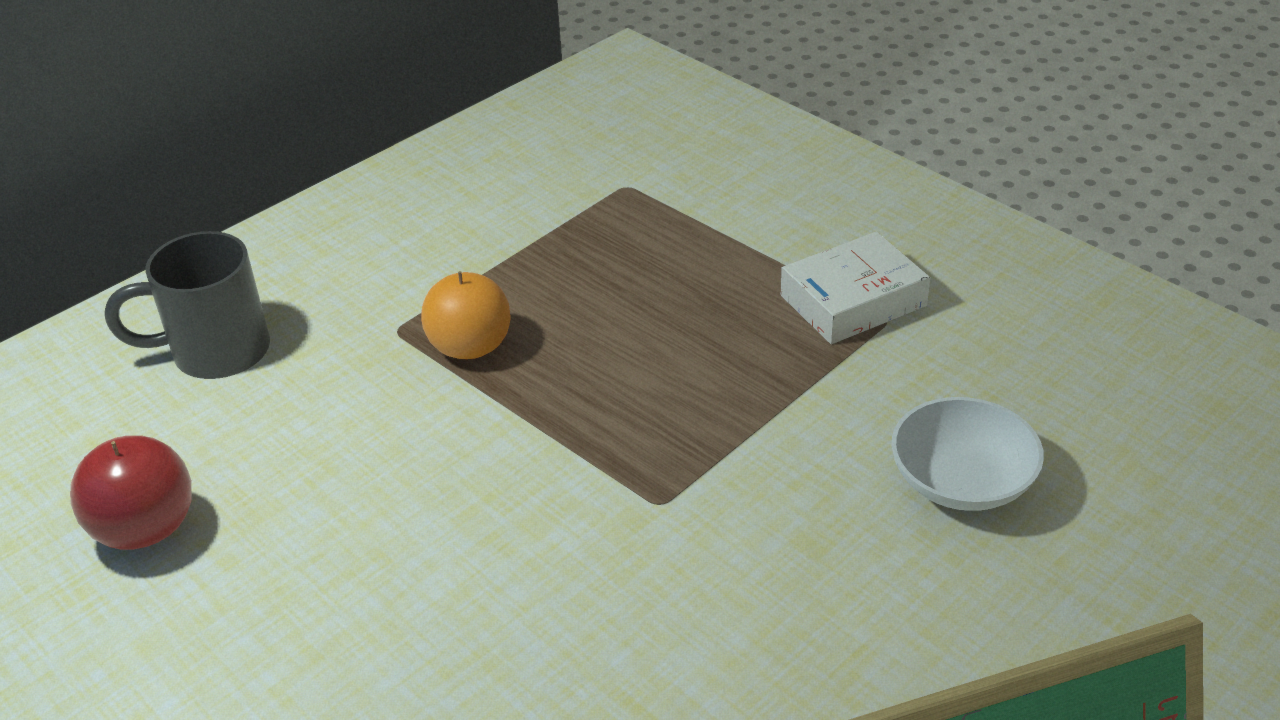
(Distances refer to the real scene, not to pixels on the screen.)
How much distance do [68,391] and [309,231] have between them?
0.239m

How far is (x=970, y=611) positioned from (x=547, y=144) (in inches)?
23.72

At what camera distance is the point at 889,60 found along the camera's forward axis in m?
2.692

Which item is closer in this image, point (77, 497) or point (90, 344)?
point (77, 497)

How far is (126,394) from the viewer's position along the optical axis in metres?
1.061

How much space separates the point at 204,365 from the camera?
1.062 m

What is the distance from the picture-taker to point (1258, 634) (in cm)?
86.4

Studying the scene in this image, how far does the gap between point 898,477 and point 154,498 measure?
1.565ft

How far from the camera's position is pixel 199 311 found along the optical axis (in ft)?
3.376

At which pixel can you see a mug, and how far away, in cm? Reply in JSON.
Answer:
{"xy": [202, 316], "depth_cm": 103.2}

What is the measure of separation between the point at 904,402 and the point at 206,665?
493 millimetres

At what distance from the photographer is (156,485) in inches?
35.87

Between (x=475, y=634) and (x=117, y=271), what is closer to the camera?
(x=475, y=634)

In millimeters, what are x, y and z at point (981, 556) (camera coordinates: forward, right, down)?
(917, 214, 123)

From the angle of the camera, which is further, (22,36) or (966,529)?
(22,36)

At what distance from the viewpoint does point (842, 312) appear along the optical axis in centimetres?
105.7

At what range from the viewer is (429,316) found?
1.045 m

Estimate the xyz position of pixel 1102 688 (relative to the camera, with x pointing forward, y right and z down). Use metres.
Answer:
(0.621, 0.196, 0.139)
